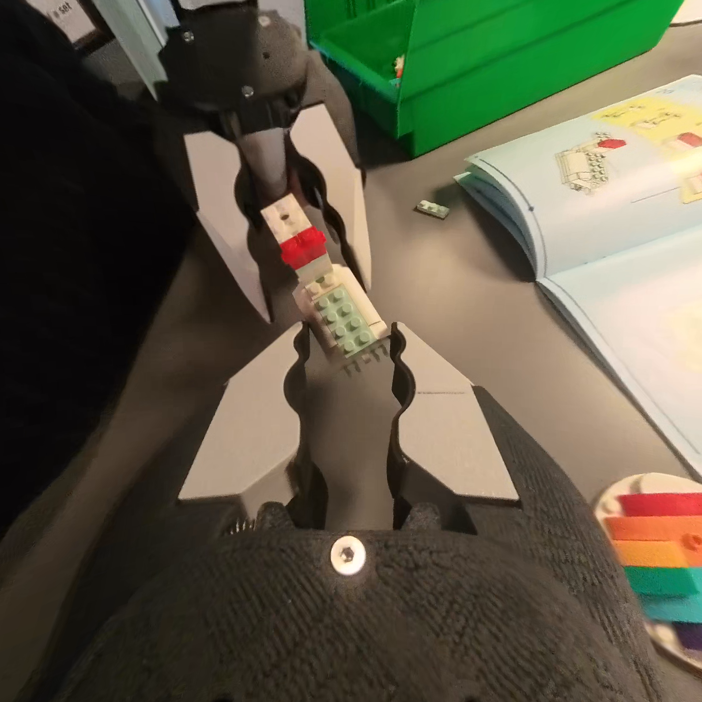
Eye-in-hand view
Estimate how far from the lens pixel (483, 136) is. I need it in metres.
0.268 m.
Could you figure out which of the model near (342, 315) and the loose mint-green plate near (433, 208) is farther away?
The loose mint-green plate.
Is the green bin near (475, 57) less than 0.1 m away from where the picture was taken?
No.
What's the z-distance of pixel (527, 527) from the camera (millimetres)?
58 mm.
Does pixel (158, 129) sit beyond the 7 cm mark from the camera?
Yes.
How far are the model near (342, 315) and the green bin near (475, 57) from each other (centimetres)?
23.6 cm.
